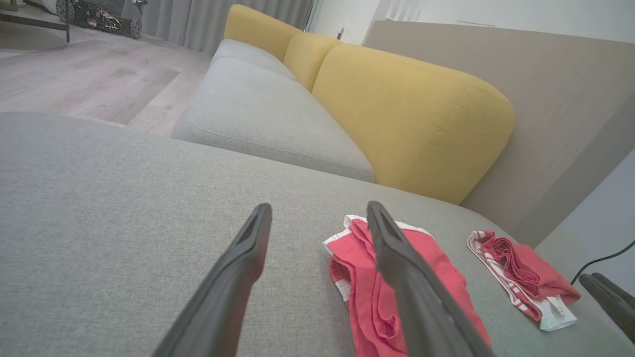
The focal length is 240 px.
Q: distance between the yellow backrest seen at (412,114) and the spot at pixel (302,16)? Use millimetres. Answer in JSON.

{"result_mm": 3279}

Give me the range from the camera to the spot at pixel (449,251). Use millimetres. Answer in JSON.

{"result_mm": 386}

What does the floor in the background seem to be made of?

It seems to be made of light wood or wood-look planks.

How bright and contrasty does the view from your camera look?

It is brightly lit but looks a little hazy, with washed-out contrast.

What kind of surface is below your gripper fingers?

It is a grey upholstered surface, like a sofa seat.

